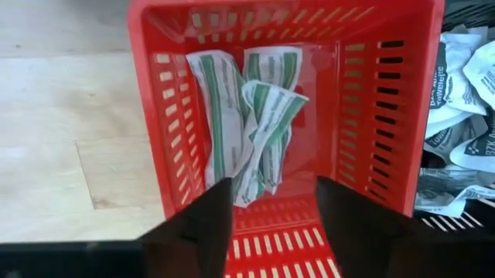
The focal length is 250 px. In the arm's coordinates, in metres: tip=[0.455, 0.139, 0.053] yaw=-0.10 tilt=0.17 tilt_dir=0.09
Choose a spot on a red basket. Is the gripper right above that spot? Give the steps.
Red basket: pixel (387, 116)
Where the gripper would land: (258, 157)
Gap right in the image ≈ 0.059 m
Gap up in the image ≈ 0.026 m
Image right, in the arm's axes = (cos(yaw), sin(yaw)) = (cos(-0.10), sin(-0.10)) = (0.995, -0.100)
Image up, in the arm's axes = (-sin(yaw), cos(yaw)) = (0.100, 0.995)
Move = gap right · image right + gap up · image up = 0.059 · (0.995, -0.100) + 0.026 · (0.100, 0.995) = (0.061, 0.020) m
Goal = tip + move = (0.455, 0.139) + (0.061, 0.020) = (0.516, 0.159) m
Distance to move = √(0.061² + 0.020²) = 0.064 m
Lined up (within 0.02 m)? 0.064 ≥ 0.02, so no
